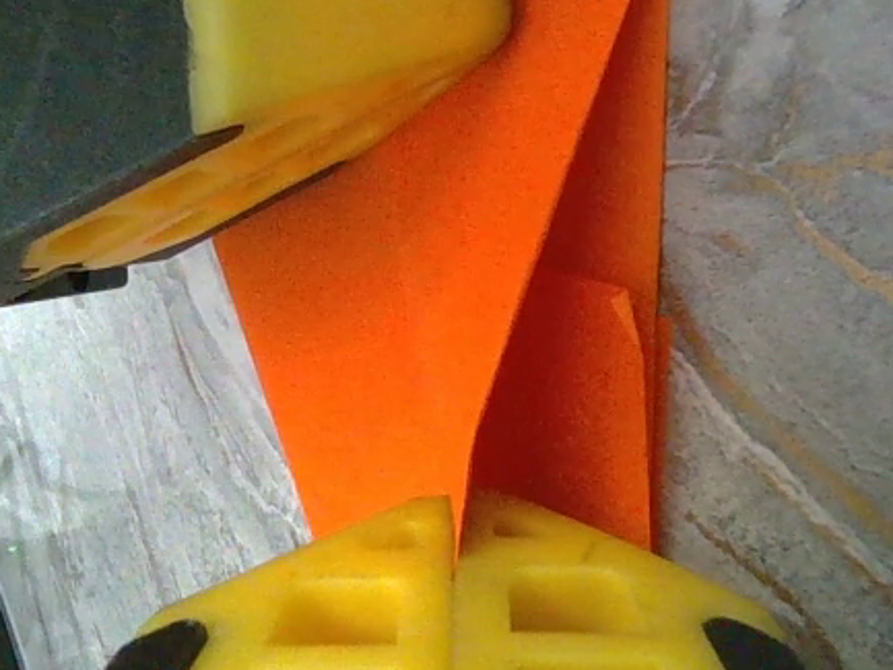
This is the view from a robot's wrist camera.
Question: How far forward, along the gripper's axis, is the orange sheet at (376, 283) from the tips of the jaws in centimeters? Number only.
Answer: 3.3

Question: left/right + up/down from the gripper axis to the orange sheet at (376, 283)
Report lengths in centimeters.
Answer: 1.1 left; 1.4 up

